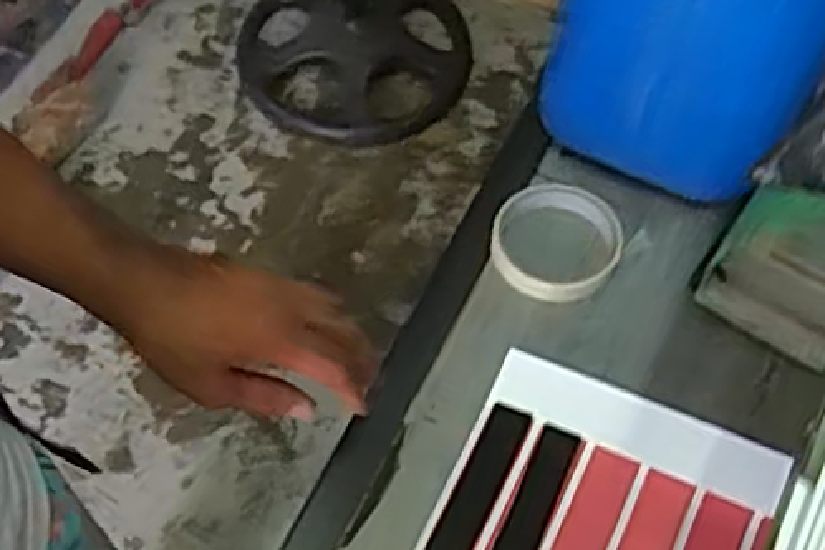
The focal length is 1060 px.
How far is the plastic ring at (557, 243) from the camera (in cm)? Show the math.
Edge pixels: (489, 245), (624, 245)
True span ≈ 9.5 cm
Span in the image = 624 - 489 = 135 px
Depth = focal length × true span / span in the image = 1060 × 9.5 / 135 = 74.6 cm
